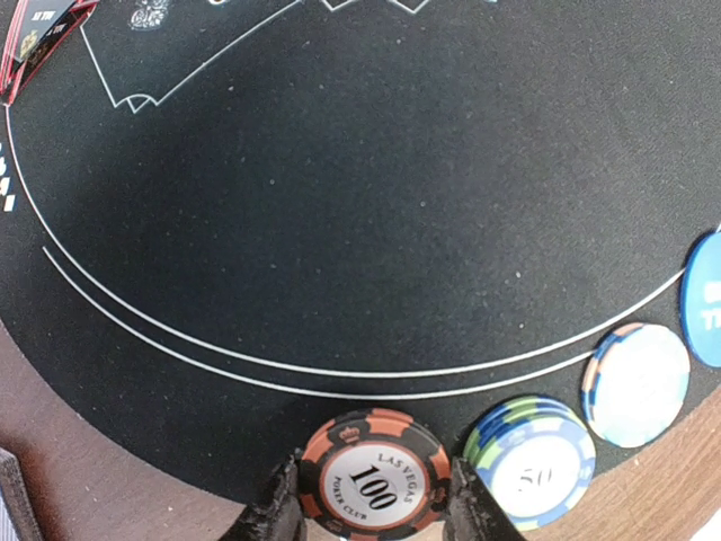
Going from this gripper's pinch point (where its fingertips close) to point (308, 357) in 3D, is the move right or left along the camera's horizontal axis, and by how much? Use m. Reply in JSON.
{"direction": "left", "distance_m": 0.019}

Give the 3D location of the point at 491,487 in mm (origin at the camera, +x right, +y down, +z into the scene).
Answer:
(34, 58, 93)

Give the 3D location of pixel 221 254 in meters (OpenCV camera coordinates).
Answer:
(-0.043, -0.008, 0.105)

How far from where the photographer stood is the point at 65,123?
10.6cm

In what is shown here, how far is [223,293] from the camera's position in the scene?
0.10m

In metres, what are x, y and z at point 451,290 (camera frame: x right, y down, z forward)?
(0.022, 0.002, 0.102)

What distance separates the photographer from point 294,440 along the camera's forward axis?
106 mm

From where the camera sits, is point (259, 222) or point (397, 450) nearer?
point (397, 450)

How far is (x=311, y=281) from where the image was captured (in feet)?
0.34

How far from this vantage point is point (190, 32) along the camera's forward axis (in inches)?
4.05

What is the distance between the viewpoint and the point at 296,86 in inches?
4.02

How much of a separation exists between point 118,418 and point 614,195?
18.1cm

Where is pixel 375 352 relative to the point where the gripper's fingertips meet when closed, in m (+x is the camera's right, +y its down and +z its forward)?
(0.000, -0.034, 0.010)

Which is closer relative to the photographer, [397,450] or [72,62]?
[397,450]

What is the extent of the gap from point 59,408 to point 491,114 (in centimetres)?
19.0

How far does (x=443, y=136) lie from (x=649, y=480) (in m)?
0.14

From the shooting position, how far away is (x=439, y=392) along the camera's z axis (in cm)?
10.3

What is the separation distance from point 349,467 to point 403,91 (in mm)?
102

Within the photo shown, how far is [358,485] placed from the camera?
0.274 feet

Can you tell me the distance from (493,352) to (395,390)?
0.097 feet

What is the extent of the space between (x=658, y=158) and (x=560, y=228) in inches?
1.92

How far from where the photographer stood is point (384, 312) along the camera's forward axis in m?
0.10

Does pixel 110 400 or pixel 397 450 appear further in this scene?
pixel 110 400

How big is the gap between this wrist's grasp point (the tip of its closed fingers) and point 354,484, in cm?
1.1

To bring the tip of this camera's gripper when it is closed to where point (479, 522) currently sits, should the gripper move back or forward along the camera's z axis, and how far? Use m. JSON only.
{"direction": "back", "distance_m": 0.033}
